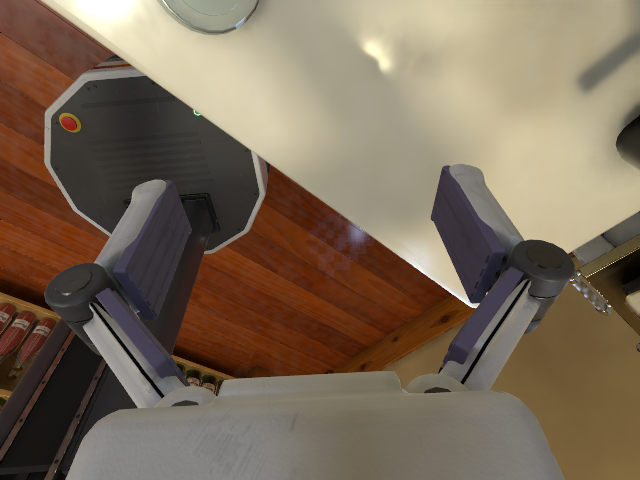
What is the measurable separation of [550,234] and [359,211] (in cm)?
25.1

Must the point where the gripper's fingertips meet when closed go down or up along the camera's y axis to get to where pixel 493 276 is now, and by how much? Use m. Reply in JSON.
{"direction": "down", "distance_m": 0.027}

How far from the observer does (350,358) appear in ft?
6.562

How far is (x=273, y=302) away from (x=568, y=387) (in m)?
1.171

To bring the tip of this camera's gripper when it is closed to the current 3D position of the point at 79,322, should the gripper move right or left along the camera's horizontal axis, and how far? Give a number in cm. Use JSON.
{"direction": "left", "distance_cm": 5.9}

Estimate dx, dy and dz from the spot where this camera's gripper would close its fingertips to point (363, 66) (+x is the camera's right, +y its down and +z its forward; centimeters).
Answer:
(4.3, -13.8, 17.8)

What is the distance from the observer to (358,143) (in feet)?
1.178

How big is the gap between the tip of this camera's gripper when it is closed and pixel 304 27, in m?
0.224

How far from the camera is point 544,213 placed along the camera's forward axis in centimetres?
42.7

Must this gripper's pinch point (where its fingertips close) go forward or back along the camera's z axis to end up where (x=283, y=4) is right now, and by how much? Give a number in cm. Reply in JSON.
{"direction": "forward", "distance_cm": 14.6}

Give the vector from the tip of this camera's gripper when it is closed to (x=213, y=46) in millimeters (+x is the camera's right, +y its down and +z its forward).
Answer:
(-86, -147, 162)

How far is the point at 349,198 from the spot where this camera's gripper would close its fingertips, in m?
0.270

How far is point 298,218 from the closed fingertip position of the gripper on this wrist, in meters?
1.233

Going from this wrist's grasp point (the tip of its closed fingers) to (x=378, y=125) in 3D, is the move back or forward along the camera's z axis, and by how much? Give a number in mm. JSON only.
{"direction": "forward", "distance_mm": 212}

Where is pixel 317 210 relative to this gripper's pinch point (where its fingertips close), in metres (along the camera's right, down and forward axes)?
(-0.006, -0.096, 1.209)

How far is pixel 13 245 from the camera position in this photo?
1.385 meters

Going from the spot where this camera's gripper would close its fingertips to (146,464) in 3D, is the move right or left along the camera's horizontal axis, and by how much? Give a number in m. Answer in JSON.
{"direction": "left", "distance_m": 0.020}

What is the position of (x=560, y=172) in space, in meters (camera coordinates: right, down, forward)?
(0.267, -0.075, 0.391)

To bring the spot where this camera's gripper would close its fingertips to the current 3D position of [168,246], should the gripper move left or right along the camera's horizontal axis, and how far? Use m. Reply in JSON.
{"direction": "left", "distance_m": 0.048}

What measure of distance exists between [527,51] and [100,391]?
707mm
